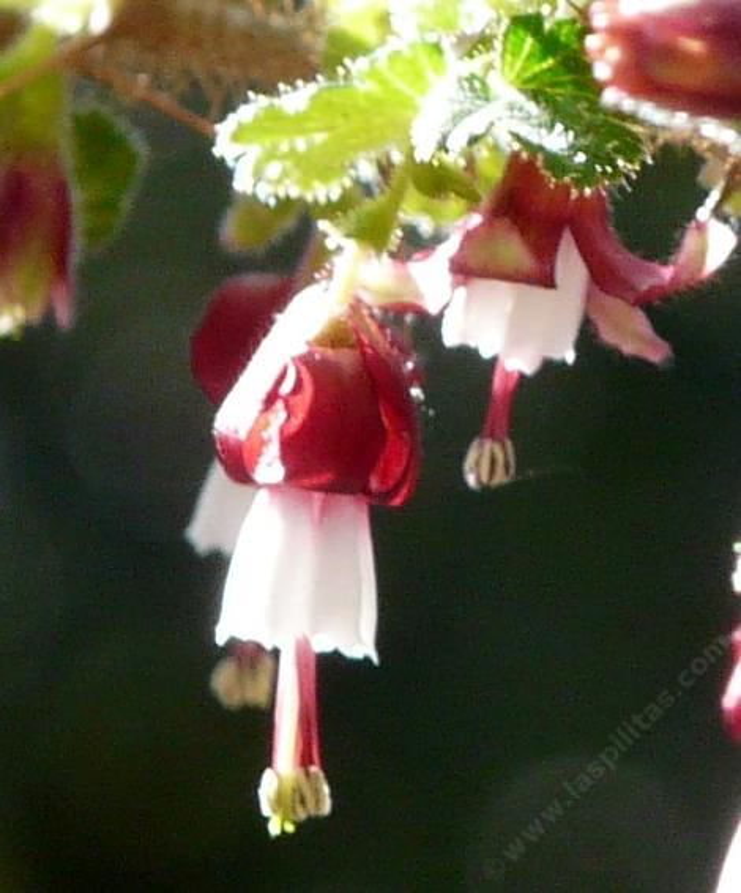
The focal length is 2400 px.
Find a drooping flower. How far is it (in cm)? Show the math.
Location: (305, 494)
Endpoints: (290, 830), (309, 286)
Span in pixels = sqrt((309 - 290)^2 + (830 - 286)^2) = 544 px
Real span: about 2.2 cm
Distance = focal length * real span / span in pixels = 2400 * 2.2 / 544 = 9.7 cm
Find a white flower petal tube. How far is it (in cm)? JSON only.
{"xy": [303, 575], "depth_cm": 9.6}
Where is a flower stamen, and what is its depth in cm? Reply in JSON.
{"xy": [295, 747], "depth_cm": 9.6}
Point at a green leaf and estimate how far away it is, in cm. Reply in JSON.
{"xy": [330, 125], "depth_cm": 8.8}
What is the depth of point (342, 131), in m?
0.088
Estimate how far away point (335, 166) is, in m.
0.089
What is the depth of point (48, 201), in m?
0.103
